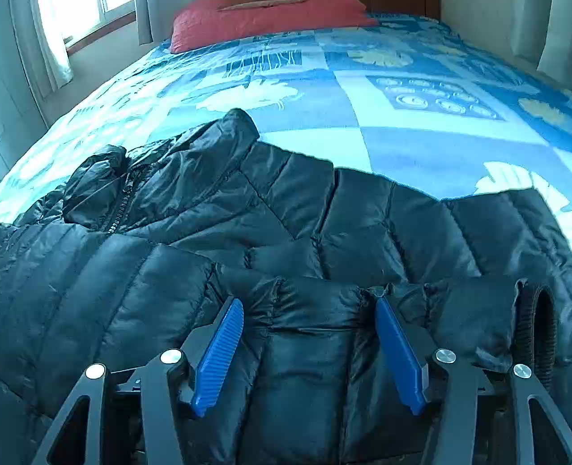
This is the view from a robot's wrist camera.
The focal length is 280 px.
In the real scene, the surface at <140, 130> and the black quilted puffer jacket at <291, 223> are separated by thirty centimetres, point to point.
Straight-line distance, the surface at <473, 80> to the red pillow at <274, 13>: seventy-seven centimetres.
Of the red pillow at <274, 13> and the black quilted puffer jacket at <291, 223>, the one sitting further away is the red pillow.
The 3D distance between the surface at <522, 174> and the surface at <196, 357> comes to twenty-seven centimetres.
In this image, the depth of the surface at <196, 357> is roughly seven centimetres.
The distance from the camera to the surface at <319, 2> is seventy-six centimetres.
